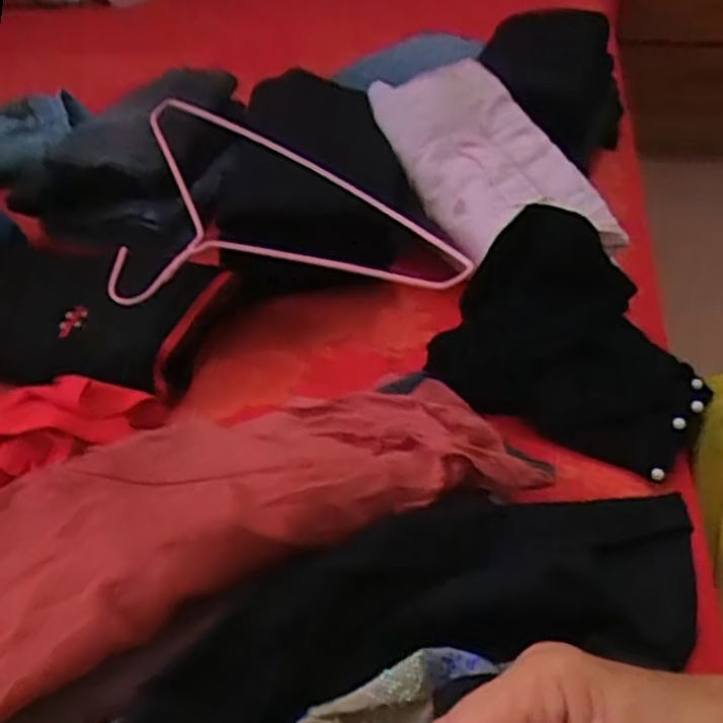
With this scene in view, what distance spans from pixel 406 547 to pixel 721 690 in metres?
0.210

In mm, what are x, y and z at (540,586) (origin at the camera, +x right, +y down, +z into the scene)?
(100, 126, 412)

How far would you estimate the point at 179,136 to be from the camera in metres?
0.822

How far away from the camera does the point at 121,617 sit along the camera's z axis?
0.394 m

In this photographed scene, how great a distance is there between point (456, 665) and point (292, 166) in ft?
1.612

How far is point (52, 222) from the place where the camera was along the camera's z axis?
2.682ft

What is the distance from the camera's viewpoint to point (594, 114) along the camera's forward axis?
3.650 feet

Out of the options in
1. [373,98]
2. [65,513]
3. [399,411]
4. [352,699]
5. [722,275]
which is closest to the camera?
[352,699]

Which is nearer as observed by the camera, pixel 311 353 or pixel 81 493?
pixel 81 493

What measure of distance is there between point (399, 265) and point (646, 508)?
0.352 metres

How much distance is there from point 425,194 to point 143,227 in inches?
11.94

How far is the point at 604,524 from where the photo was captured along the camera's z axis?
1.384 ft

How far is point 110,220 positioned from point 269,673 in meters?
0.549

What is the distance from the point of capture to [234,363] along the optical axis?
63.8cm

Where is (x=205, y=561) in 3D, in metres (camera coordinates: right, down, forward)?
(-0.086, 0.110, 0.408)

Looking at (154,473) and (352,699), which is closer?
(352,699)

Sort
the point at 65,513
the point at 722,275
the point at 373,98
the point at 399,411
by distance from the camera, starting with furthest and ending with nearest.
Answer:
1. the point at 722,275
2. the point at 373,98
3. the point at 399,411
4. the point at 65,513

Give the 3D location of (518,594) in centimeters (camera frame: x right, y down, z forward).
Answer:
(8.8, 13.0, 41.2)

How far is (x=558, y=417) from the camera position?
544 millimetres

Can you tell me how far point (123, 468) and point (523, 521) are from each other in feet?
0.787

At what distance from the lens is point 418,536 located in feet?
1.417

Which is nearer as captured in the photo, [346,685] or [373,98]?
[346,685]

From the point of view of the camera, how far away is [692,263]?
145.6cm
